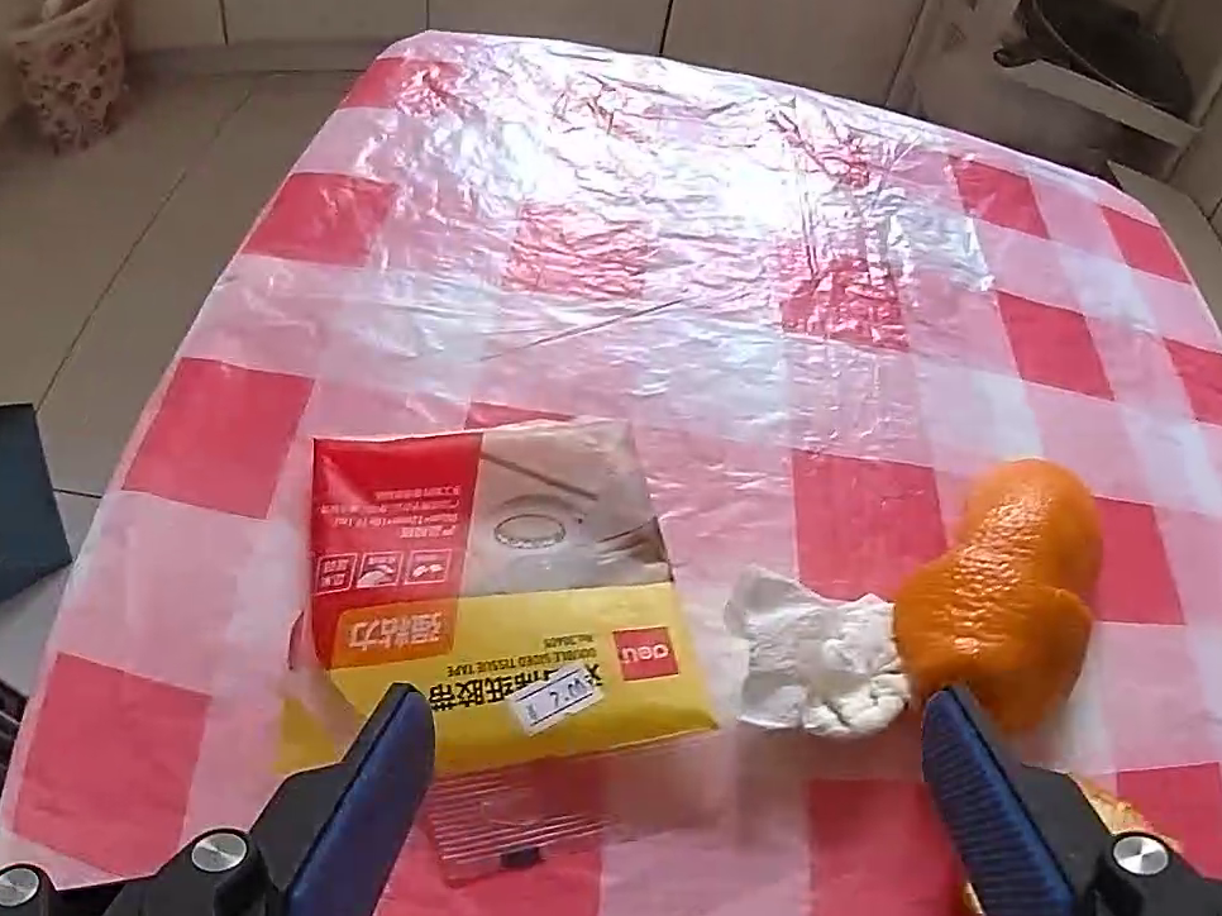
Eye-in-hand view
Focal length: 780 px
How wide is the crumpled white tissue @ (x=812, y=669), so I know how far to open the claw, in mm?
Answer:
37 mm
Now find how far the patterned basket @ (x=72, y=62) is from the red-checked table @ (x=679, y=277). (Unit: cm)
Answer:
119.6 cm
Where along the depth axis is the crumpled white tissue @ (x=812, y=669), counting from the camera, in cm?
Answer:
19.9 cm
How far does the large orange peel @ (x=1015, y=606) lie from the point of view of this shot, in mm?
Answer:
203 mm
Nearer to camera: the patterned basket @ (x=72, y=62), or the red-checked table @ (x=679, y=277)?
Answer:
the red-checked table
